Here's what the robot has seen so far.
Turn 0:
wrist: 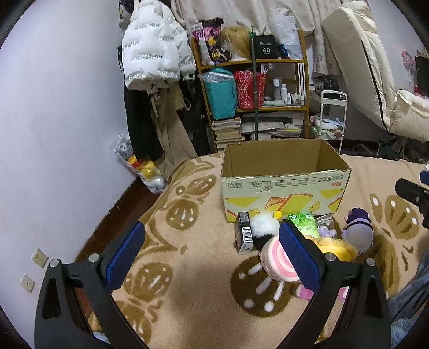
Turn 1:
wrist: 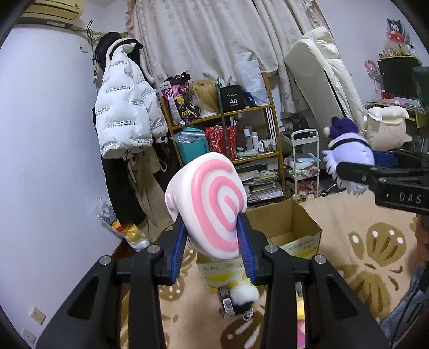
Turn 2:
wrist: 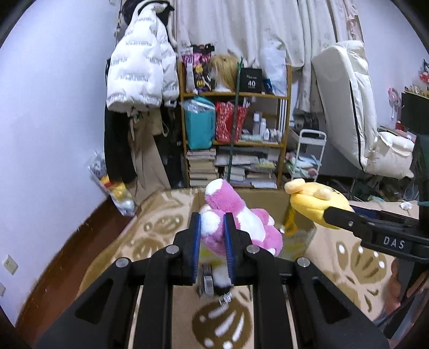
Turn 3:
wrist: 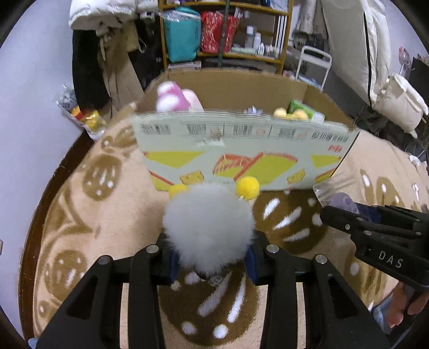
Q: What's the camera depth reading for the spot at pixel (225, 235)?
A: 8.2 centimetres.
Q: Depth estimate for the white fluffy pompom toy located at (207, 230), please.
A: 8.1 centimetres.
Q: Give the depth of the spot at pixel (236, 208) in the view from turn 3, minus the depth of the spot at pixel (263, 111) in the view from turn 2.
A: -108.6 centimetres.
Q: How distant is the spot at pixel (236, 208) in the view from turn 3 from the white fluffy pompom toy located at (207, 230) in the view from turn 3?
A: 2.2 centimetres.
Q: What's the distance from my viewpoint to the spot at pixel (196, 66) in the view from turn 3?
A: 78.6 centimetres.
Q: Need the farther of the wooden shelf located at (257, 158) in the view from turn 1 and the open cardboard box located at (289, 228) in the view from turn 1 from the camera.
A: The wooden shelf.
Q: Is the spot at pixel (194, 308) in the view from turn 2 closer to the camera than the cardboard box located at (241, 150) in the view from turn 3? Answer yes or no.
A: No.
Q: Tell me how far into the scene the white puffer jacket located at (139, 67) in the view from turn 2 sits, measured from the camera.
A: 58.1 centimetres.
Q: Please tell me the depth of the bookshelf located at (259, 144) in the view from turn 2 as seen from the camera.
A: 104.9 centimetres.
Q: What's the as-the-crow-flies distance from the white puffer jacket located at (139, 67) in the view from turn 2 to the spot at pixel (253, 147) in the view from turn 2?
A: 87.0 centimetres.
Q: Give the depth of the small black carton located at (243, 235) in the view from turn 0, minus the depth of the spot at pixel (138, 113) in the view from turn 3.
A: 12.1 centimetres.
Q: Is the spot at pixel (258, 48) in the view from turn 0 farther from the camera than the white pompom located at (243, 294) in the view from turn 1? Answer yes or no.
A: Yes.
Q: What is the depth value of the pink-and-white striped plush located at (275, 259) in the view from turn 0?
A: 19.9 centimetres.
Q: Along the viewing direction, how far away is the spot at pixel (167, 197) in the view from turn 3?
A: 20.7 centimetres.
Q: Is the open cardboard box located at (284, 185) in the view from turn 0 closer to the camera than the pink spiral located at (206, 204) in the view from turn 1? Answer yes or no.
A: No.
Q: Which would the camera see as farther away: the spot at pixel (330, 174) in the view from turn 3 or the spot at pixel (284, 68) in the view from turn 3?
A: The spot at pixel (284, 68) in the view from turn 3.
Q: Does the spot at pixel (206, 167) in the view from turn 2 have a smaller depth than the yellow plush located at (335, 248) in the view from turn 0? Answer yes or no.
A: No.
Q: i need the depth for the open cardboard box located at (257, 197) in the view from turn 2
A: 38.8 centimetres.
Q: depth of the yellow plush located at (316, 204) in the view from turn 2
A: 15.0 centimetres.
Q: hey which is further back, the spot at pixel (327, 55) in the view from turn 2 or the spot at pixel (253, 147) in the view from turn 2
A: The spot at pixel (253, 147) in the view from turn 2.
